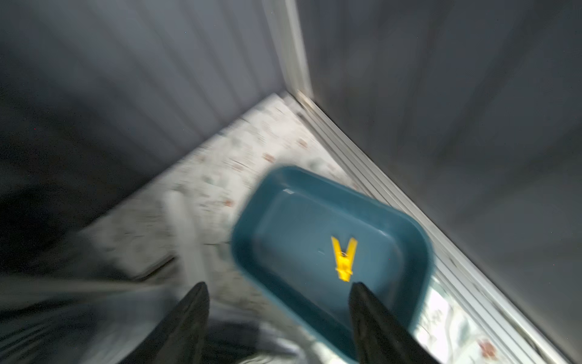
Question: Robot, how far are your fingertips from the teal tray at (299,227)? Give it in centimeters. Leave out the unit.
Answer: 24.5

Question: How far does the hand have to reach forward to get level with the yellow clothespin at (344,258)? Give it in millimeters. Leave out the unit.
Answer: 156

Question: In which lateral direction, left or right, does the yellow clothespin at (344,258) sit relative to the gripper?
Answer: right

